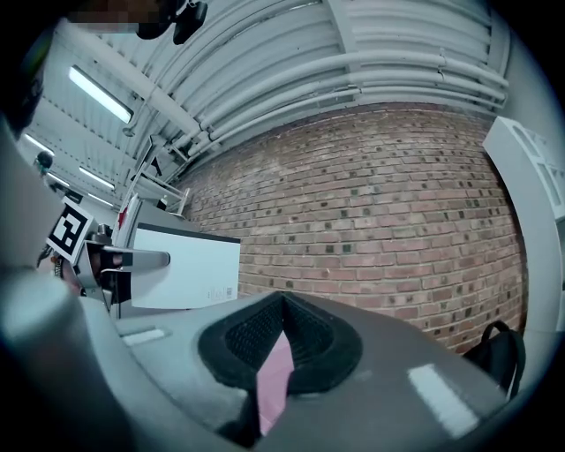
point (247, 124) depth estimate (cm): 108.2
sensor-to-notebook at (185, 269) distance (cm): 19.9
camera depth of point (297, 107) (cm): 93.0
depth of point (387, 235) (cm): 51.9
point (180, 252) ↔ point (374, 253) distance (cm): 67.3
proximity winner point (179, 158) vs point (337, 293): point (337, 293)
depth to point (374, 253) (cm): 52.1
